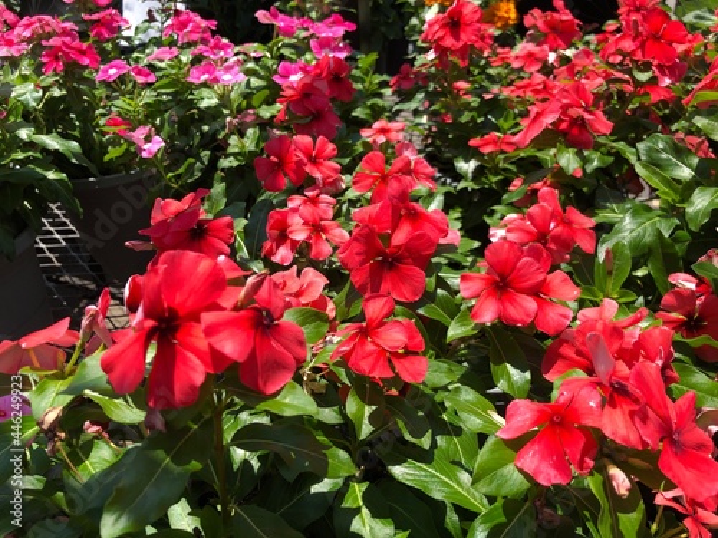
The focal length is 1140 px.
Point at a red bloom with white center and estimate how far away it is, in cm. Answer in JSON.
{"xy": [170, 332], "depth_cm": 38.1}
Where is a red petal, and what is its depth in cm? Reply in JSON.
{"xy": [174, 376], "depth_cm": 37.4}
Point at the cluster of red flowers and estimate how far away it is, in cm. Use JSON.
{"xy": [530, 267], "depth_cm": 48.4}
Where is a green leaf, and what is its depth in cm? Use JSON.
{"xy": [293, 449], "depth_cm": 42.5}
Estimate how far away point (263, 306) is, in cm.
39.3
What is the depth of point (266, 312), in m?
0.395
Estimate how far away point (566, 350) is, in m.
0.473
